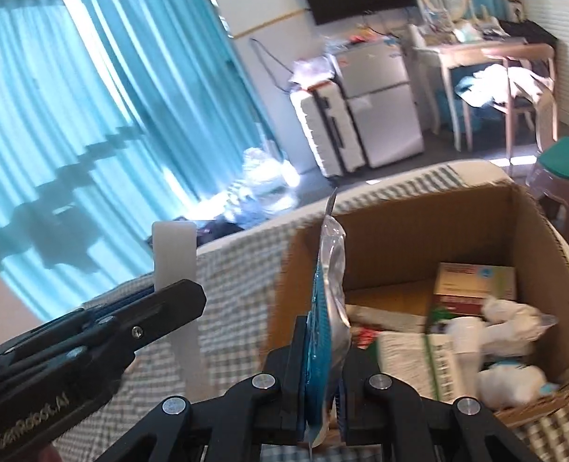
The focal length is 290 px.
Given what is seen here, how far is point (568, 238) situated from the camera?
1.973ft

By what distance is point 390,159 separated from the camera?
1768 millimetres

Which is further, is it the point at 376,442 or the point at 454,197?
the point at 454,197

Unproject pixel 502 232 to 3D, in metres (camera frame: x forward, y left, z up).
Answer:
(0.275, -0.258, 0.002)

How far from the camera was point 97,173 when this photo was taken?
4.877 ft

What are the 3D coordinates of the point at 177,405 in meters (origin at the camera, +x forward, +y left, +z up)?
(0.064, 0.030, -0.046)

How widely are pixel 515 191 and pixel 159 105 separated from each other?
2.300m

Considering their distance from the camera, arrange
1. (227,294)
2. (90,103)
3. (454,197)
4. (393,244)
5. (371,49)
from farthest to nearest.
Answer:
(90,103) → (371,49) → (227,294) → (393,244) → (454,197)

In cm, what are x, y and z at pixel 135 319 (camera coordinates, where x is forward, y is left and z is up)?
(9.3, 5.6, -3.1)

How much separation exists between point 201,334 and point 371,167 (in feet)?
5.281

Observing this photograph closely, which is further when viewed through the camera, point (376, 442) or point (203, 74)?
point (203, 74)

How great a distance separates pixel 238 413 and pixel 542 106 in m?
1.713

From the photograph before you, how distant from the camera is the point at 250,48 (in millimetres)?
1696

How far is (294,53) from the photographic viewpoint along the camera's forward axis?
170.1 centimetres

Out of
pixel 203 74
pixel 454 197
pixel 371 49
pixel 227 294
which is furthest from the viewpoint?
pixel 203 74

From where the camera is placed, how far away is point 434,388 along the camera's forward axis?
17.9cm

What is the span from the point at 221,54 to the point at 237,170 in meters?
0.937

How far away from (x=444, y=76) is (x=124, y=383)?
1.984 meters

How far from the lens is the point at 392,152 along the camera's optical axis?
5.710ft

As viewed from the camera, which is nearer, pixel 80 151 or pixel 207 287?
pixel 207 287

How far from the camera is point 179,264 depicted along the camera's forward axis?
0.414ft

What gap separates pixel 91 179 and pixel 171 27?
3.987 ft

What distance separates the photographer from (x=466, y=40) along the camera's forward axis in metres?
1.239
